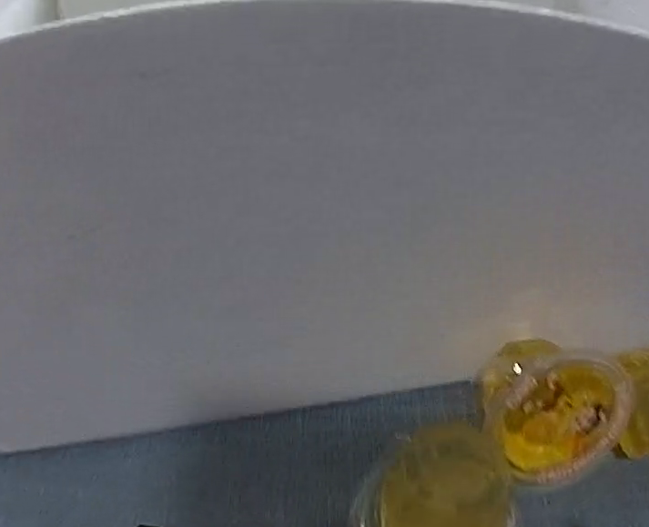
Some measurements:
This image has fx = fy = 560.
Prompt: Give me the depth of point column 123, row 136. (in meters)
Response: 0.100 m

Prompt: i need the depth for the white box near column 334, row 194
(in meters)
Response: 0.118 m

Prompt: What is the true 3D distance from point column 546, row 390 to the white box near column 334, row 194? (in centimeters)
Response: 7.3 cm

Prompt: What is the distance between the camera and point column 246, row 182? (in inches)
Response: 4.4 in

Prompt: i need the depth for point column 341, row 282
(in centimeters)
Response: 13.5 cm

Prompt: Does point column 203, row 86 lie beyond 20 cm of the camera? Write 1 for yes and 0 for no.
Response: 0

